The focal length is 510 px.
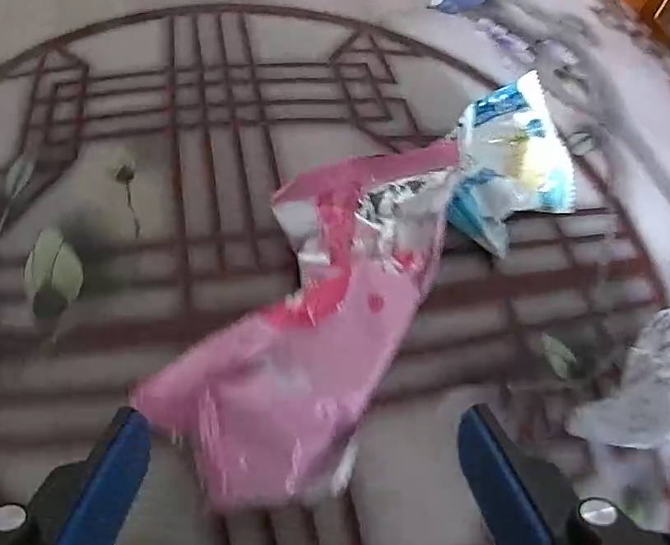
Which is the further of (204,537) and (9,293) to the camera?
(9,293)

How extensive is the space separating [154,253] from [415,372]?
11.2 centimetres

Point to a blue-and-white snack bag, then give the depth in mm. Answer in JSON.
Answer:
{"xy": [516, 160], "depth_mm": 214}

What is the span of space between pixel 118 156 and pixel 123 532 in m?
0.159

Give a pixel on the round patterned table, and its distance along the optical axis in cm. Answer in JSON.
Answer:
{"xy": [187, 136], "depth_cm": 22.5}

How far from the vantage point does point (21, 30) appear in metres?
0.249

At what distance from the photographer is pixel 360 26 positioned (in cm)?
29.7

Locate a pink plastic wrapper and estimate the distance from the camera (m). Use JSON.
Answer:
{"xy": [310, 342], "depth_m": 0.146}

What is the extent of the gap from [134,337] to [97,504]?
99 millimetres

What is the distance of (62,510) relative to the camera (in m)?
0.073

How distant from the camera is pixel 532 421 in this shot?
188 mm

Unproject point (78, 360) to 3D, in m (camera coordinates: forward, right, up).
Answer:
(0.165, -0.093, -0.032)

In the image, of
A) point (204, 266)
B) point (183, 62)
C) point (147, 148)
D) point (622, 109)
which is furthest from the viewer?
point (622, 109)

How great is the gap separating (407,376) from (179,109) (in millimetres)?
165

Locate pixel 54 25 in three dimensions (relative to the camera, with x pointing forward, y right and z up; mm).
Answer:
(254, -172, 156)

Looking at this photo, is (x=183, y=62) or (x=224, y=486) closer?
(x=224, y=486)

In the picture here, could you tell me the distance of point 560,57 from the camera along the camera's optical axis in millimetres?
336

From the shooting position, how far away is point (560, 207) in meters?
0.244

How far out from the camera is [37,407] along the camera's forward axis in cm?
15.3

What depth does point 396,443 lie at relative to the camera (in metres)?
0.174
